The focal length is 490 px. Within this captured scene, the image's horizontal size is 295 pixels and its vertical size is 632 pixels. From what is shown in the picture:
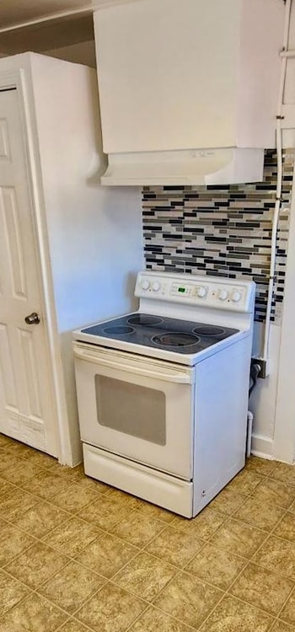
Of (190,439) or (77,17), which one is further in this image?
(77,17)

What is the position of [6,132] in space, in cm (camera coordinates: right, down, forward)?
(-65, -83, 242)

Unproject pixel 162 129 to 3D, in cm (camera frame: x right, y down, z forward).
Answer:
(7, -78, 219)

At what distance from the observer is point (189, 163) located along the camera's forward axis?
84.7 inches

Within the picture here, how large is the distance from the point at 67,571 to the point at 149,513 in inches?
19.2

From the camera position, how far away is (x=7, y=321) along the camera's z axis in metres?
2.76

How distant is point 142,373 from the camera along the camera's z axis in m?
2.11

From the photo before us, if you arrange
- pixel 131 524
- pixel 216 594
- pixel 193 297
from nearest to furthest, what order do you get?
pixel 216 594 < pixel 131 524 < pixel 193 297

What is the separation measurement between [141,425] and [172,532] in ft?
1.64

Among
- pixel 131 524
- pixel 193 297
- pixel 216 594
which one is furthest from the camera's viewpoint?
pixel 193 297

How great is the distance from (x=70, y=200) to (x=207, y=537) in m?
1.69

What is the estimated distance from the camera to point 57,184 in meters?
2.37

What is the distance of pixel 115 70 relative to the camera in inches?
89.3

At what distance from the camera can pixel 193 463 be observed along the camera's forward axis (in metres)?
2.10

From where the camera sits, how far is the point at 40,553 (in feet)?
6.68

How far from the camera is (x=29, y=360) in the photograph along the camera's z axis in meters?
2.72

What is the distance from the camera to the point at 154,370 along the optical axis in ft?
6.80

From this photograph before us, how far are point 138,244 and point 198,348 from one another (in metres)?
1.00

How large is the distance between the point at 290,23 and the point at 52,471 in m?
2.42

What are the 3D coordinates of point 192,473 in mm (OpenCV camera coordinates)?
(201, 707, 2110)

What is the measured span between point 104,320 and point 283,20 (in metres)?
1.59

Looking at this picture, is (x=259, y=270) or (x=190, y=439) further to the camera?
(x=259, y=270)
